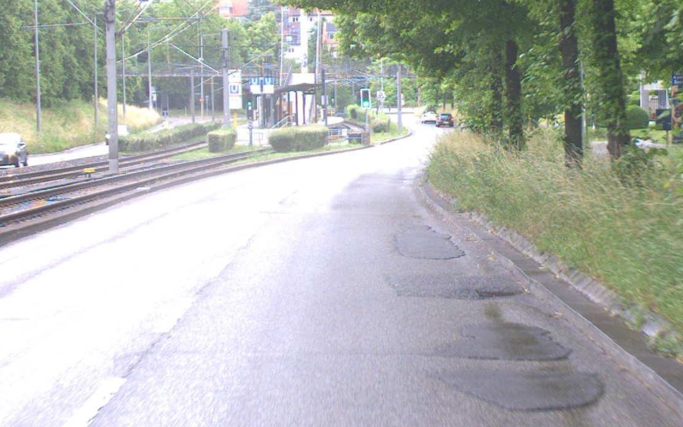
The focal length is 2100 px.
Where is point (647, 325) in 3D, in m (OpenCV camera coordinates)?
(2.19, 0.80, 15.07)

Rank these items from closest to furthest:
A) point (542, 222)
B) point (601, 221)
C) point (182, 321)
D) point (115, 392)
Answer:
point (115, 392)
point (182, 321)
point (601, 221)
point (542, 222)

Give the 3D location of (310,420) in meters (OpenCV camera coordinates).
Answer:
(-0.16, 1.08, 11.12)

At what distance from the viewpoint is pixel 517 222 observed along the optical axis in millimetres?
29132

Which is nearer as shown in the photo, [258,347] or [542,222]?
[258,347]

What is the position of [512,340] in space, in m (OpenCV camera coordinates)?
(1.27, 0.93, 15.61)

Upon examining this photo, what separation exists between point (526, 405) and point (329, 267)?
1151 centimetres

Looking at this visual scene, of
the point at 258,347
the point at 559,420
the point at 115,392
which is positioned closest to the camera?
the point at 559,420

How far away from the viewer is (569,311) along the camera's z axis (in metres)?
17.7

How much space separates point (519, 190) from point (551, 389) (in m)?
16.3

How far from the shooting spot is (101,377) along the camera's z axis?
13178 mm

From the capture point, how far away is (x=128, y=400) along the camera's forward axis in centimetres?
1199

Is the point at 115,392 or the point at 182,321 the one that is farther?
the point at 182,321

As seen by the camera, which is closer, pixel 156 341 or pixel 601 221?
pixel 156 341

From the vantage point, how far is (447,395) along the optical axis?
1230 cm

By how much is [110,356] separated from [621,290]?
5.19 m

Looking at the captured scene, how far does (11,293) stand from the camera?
19.8 meters

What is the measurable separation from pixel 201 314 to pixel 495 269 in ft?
21.4

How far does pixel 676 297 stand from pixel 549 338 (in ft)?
3.53

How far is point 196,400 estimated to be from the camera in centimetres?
1188

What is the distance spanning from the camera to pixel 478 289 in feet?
67.6

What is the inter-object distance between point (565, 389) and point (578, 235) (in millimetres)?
9120

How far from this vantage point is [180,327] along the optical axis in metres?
16.2
